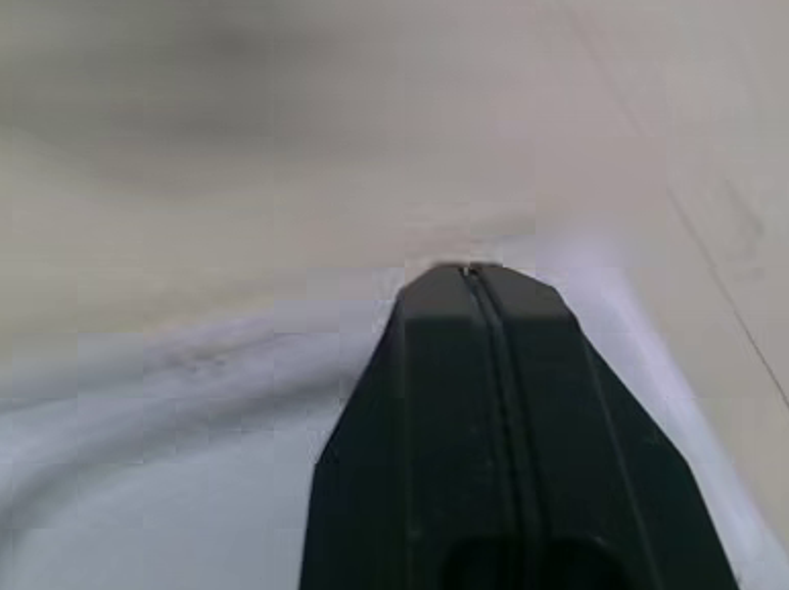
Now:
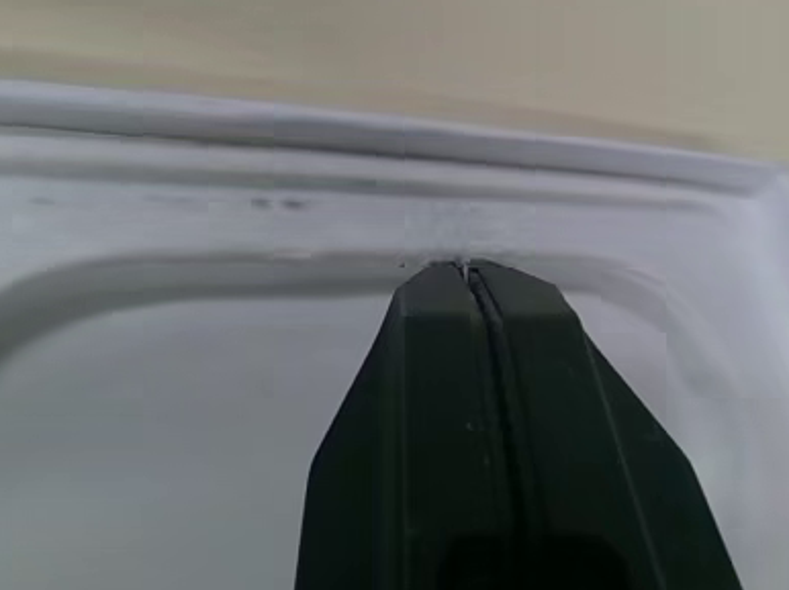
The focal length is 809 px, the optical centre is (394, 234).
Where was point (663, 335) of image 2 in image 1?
hidden
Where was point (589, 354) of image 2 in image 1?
on the gripper
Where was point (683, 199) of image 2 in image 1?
hidden
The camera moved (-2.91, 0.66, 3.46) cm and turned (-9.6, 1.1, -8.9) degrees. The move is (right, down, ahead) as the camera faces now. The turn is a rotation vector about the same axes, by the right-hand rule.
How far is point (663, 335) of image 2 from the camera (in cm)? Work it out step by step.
In image 1: hidden, so can't triangulate
Depth ≈ 13.2 cm
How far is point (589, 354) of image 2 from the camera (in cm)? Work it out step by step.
In image 1: it moves with the camera, so can't triangulate
Depth ≈ 7.4 cm
